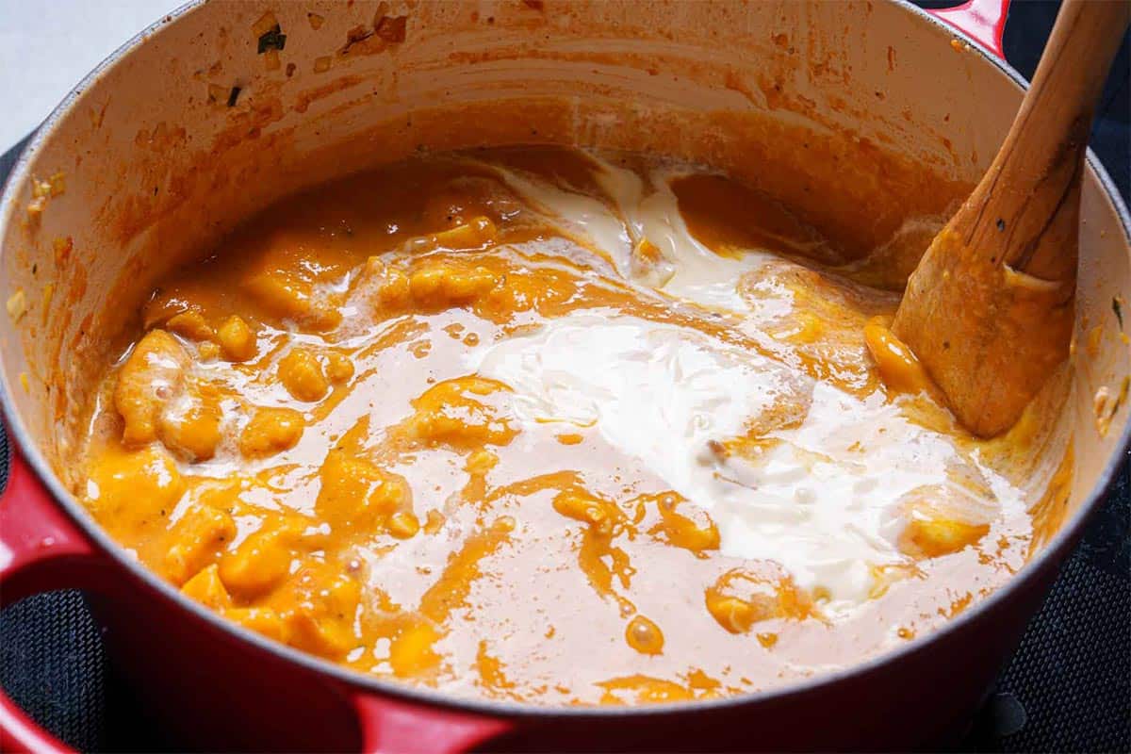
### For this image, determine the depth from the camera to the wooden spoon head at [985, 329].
roughly 43.0 centimetres

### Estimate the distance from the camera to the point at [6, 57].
roughly 53.6 centimetres

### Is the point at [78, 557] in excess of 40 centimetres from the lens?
no

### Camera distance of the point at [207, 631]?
roughly 32.3 centimetres

